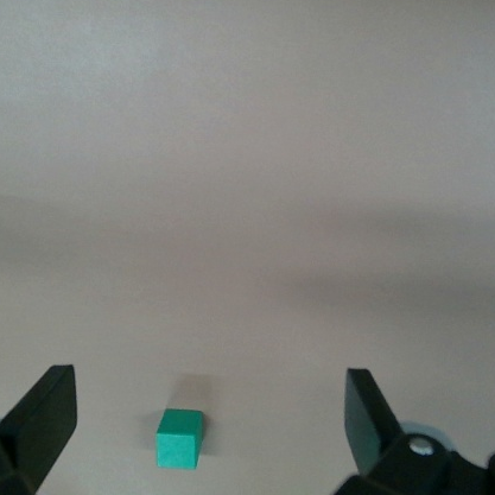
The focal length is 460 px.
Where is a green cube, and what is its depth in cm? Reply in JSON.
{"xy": [181, 429], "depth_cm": 56.7}
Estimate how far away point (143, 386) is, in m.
0.601
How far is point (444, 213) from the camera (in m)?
0.533
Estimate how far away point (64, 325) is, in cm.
59.0
